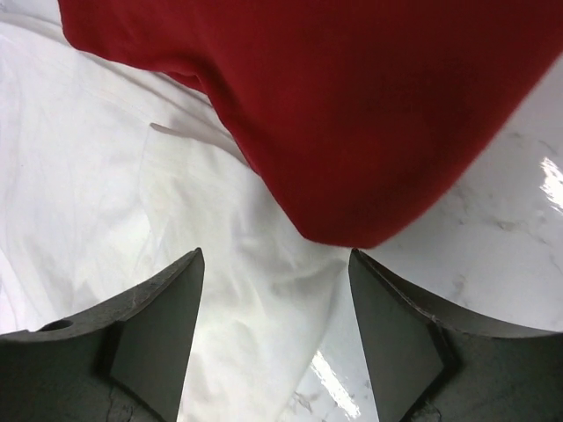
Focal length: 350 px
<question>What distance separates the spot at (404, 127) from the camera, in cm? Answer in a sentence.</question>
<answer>It's about 11.4 cm away.</answer>
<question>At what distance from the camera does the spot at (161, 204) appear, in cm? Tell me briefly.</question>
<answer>22.0 cm or so.</answer>
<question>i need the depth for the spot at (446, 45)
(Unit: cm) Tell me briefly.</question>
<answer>About 10.4 cm.</answer>
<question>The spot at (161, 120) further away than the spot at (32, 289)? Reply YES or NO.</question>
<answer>NO.</answer>
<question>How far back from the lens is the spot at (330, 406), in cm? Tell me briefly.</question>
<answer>Around 18.4 cm.</answer>
